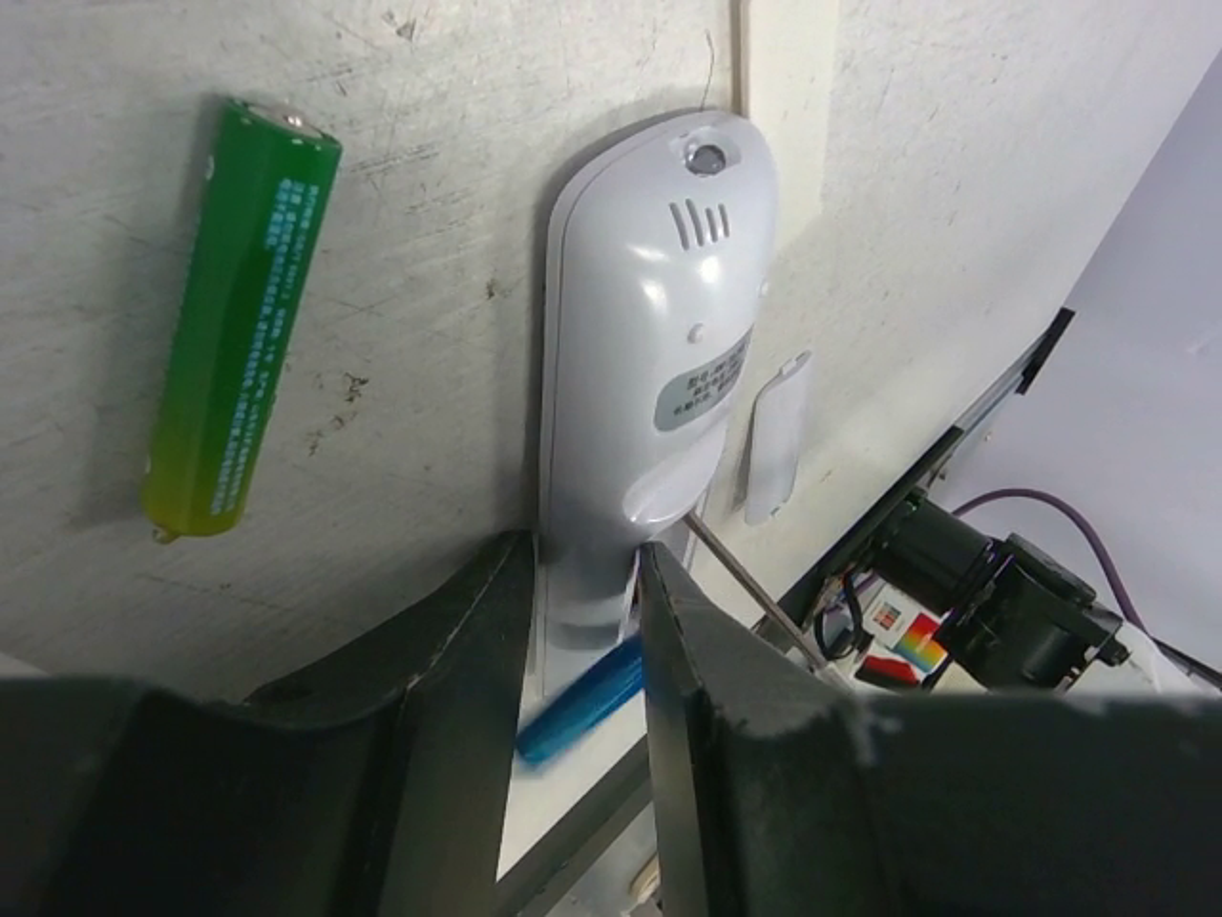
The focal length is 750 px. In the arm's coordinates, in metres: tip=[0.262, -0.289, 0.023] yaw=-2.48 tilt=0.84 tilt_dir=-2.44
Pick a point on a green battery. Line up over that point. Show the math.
Green battery: pixel (273, 163)
Spot straight below the gripper: (581, 553)
Offset right in the picture ≈ -0.033 m
Offset up in the picture ≈ 0.093 m
Picture right, in the arm's axes = (cos(yaw), sin(yaw)) = (cos(-2.48), sin(-2.48)) = (-0.789, -0.614)
Picture up, in the arm's axes = (-sin(yaw), cos(yaw)) = (0.614, -0.789)
Move = offset right · picture right + offset up · picture up = -0.033 · (-0.789, -0.614) + 0.093 · (0.614, -0.789) = (0.083, -0.053) m
New position = tip + move = (0.262, -0.289) + (0.083, -0.053) = (0.345, -0.342) m
Distance to move = √(0.083² + (-0.053)²) = 0.098 m
Lined up already (within 0.02 m)? 0.098 ≥ 0.02, so no
